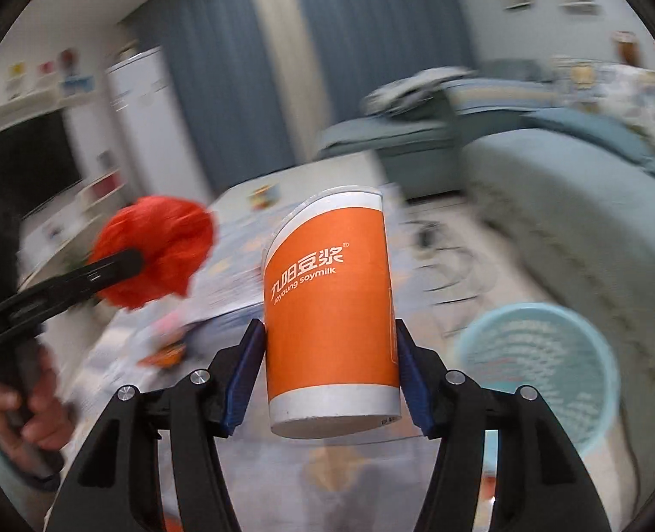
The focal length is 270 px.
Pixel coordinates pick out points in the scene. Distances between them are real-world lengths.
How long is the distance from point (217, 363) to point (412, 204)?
1.453m

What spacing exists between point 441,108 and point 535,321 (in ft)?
4.144

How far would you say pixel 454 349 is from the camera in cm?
31.1

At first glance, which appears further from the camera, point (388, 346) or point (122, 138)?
point (122, 138)

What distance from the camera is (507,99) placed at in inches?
32.28

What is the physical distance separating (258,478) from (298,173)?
3.445ft

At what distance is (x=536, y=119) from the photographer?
760mm

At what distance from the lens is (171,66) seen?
62.15 inches

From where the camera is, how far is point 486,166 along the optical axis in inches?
34.85

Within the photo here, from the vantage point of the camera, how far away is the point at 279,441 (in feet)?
0.700

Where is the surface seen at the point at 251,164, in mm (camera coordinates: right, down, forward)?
(-696, -917, 2226)

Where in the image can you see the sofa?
(566, 198)

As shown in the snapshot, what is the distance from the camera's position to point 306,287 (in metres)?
0.111

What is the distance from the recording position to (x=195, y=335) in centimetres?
32.0

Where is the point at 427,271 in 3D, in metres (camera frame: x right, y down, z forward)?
(0.374, 0.022, 0.950)

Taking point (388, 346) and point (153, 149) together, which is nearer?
point (388, 346)

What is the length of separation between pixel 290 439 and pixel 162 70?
2.558 m

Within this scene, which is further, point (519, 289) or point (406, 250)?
point (519, 289)

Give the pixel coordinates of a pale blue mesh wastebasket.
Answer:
(540, 361)
